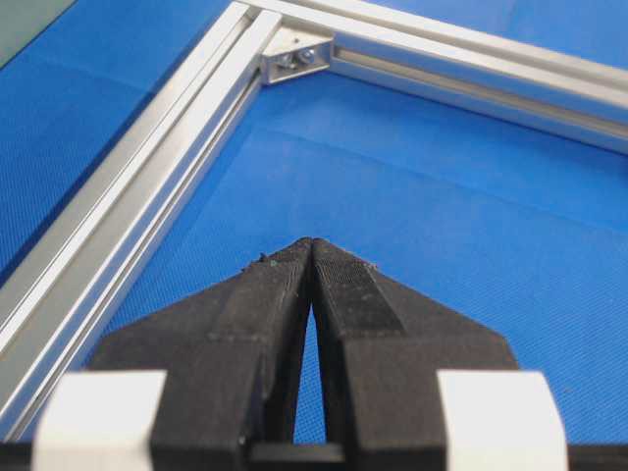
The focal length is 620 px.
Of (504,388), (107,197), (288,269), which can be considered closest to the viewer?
(504,388)

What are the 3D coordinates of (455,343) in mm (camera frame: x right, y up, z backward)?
(18, -13, -74)

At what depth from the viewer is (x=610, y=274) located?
0.271 metres

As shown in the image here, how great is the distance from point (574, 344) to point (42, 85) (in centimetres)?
28.5

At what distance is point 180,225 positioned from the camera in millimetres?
275

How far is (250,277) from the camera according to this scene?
0.113 m

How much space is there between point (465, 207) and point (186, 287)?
13.2 cm

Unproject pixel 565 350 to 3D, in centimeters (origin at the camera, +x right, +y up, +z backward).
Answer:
(10.4, -4.7, -24.6)

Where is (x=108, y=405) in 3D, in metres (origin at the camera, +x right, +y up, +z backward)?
(-0.020, -0.018, -0.065)

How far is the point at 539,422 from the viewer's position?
0.063m

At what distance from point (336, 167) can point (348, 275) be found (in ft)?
0.621

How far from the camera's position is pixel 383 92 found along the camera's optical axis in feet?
1.106

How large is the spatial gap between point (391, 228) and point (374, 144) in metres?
0.053

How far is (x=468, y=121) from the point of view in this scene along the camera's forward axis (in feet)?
1.074

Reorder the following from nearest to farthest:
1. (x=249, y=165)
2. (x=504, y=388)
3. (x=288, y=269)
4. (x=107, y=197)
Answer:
1. (x=504, y=388)
2. (x=288, y=269)
3. (x=107, y=197)
4. (x=249, y=165)

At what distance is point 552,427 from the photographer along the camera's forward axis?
62 mm

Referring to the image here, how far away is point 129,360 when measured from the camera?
72 mm

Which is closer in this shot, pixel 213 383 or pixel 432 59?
pixel 213 383

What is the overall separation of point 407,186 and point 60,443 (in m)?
0.249

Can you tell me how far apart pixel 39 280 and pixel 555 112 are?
0.843ft

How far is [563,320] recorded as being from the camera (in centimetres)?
25.5

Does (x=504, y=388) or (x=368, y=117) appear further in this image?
(x=368, y=117)

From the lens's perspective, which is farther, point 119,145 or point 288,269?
point 119,145
